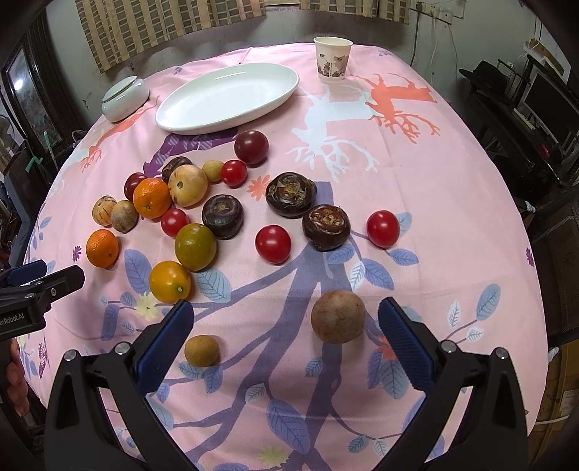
The depth at the spot at pixel 251,175 is 248 mm.
Between the spot at pixel 247,96 and the spot at pixel 463,300, the object deeper in the scene is the spot at pixel 247,96.
Between the spot at pixel 160,261 and the spot at pixel 323,360, the object deeper in the scene is the spot at pixel 160,261.
Seen from the camera, the spot at pixel 315,272 lies at a depth of 189 mm.
Taking depth into account, the spot at pixel 463,300 and the spot at pixel 240,388 are 210 mm apart.
The depth of the spot at pixel 240,388 is 145 mm.
